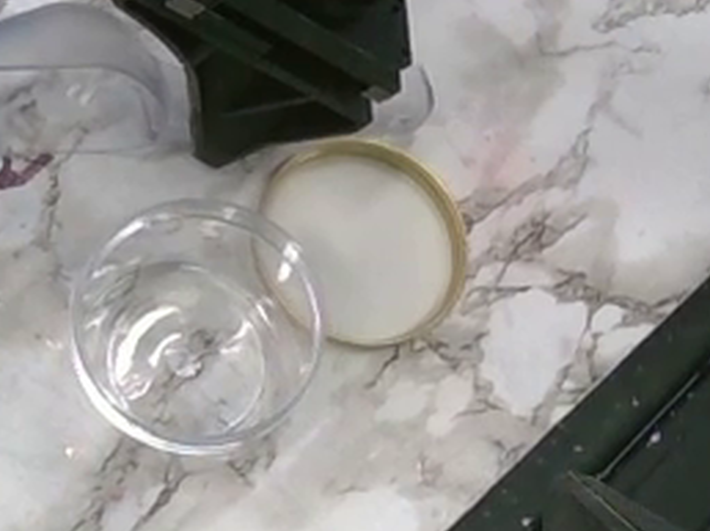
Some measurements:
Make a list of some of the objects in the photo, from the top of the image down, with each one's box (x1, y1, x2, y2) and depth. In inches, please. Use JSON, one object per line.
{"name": "gold jar lid", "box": [259, 138, 468, 347], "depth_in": 17.1}
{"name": "clear plastic cup", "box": [72, 201, 322, 457], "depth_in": 16.0}

